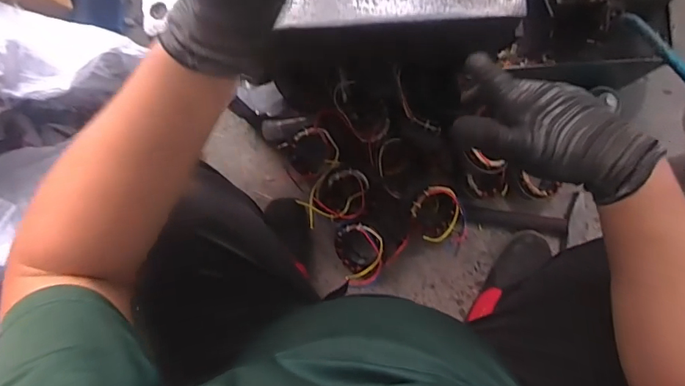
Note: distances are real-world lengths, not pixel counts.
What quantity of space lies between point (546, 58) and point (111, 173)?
2.107 feet

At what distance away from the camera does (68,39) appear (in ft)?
2.02

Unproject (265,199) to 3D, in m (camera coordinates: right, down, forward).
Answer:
(-0.165, 0.014, 0.954)

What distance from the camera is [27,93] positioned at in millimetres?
547

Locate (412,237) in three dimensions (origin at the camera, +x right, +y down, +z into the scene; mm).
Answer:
(145, 92, 918)

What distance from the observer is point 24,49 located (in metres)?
0.55

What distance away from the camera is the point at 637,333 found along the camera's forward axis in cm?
38.5

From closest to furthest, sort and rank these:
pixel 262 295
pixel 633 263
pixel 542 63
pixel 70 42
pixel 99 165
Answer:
pixel 99 165
pixel 633 263
pixel 262 295
pixel 70 42
pixel 542 63

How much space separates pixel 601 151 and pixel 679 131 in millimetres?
739

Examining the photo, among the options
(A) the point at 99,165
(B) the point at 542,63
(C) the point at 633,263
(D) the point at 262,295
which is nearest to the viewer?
(A) the point at 99,165

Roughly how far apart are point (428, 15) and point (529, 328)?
39.6cm

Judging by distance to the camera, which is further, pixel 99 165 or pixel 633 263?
pixel 633 263

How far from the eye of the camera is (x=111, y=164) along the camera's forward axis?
33.7cm

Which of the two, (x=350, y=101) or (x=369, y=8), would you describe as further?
(x=350, y=101)

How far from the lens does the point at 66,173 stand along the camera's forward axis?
0.34m

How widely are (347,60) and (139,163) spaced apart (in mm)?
603

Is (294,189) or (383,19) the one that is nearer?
(383,19)

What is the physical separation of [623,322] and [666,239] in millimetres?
89

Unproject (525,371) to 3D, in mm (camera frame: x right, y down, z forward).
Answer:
(222, 217, 538)

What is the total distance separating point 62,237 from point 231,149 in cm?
64.3

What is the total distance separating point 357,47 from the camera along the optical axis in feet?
2.80

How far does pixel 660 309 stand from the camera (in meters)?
0.37

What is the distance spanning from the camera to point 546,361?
521 mm
